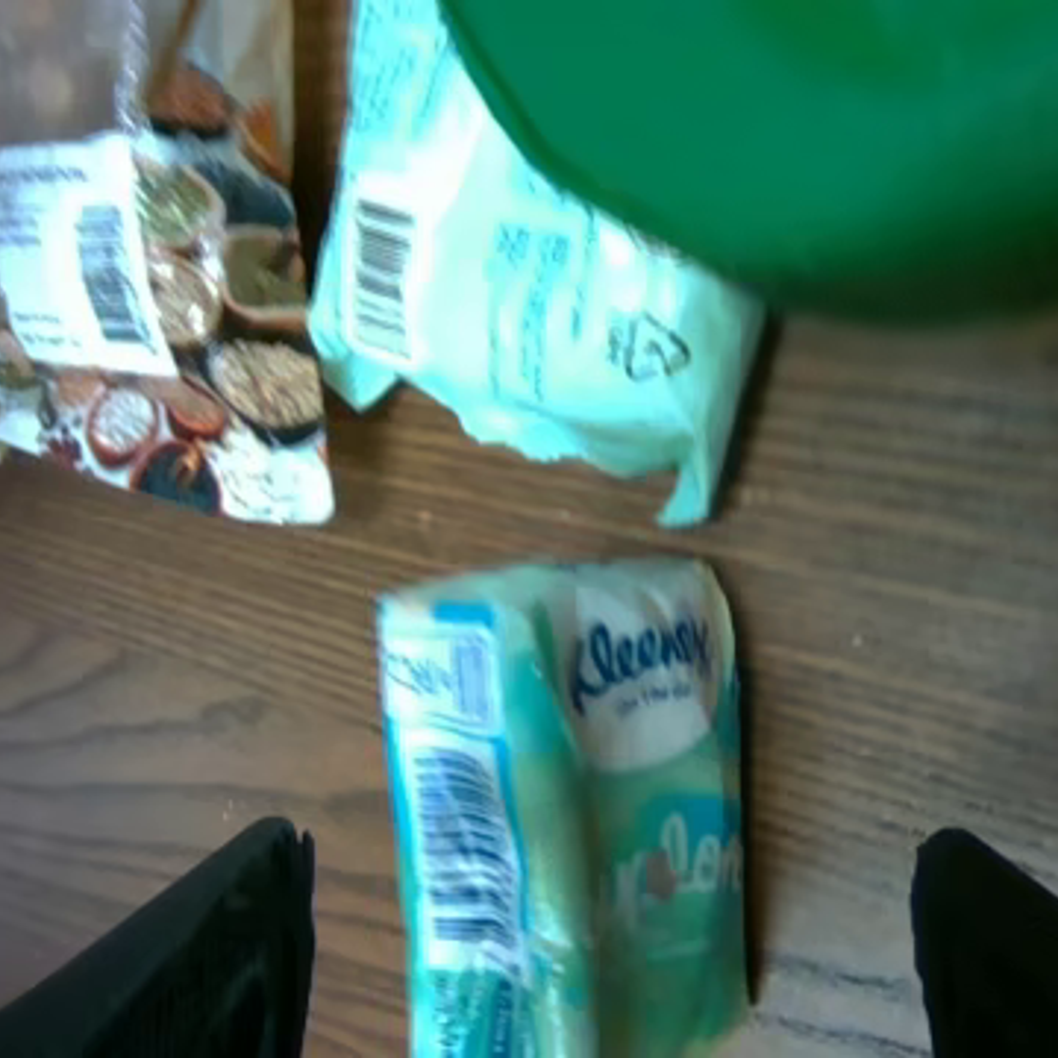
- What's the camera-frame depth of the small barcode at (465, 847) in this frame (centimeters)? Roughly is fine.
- Roughly 11 cm from the viewpoint.
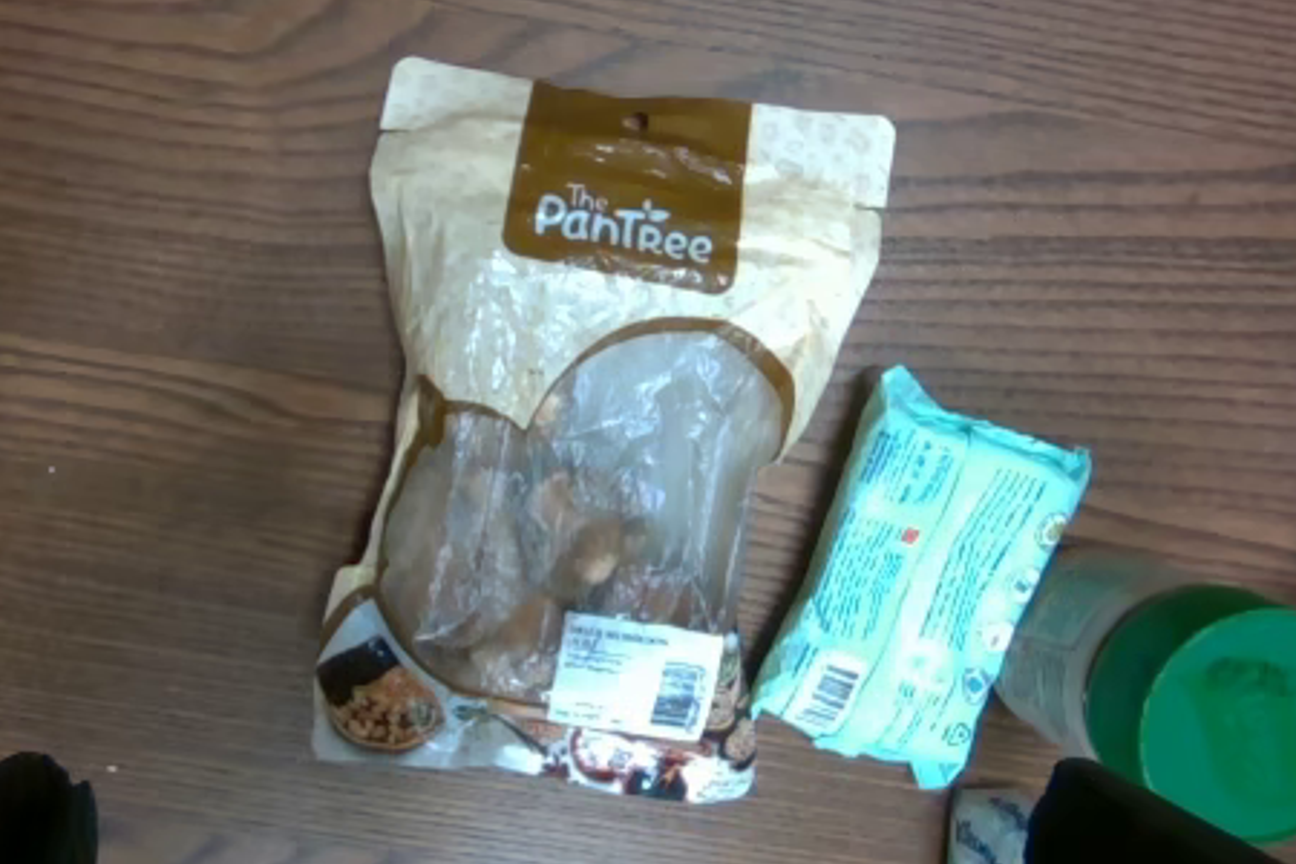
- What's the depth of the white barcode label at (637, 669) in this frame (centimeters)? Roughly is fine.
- Roughly 28 cm from the viewpoint.
